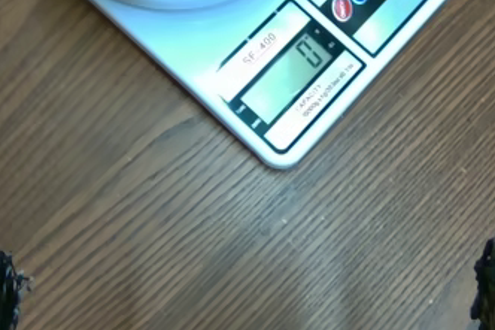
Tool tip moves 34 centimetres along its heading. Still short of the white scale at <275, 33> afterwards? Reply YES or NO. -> NO
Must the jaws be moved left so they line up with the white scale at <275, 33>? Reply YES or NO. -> NO
